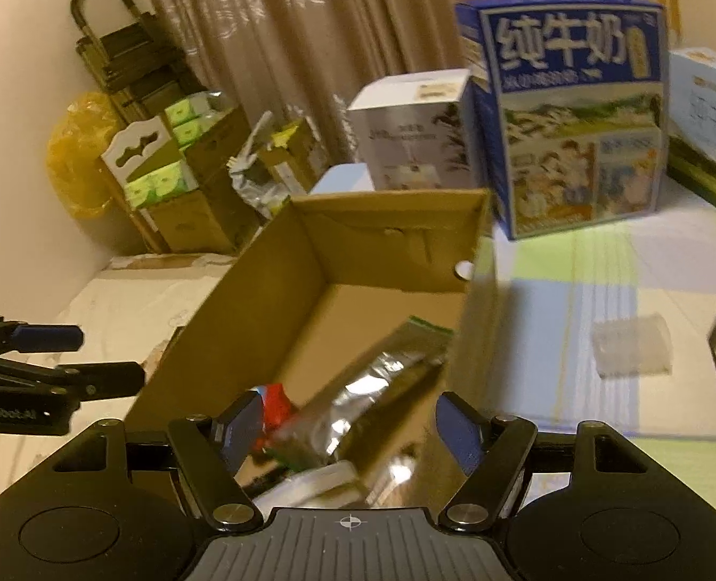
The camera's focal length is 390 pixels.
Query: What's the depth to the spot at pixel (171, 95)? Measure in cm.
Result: 156.9cm
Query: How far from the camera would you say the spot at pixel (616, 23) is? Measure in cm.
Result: 26.7cm
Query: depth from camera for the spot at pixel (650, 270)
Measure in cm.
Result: 36.3cm
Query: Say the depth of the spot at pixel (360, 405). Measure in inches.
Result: 11.7in
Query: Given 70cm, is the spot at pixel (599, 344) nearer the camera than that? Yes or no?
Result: yes
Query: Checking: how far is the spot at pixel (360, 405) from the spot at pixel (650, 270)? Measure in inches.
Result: 14.0in
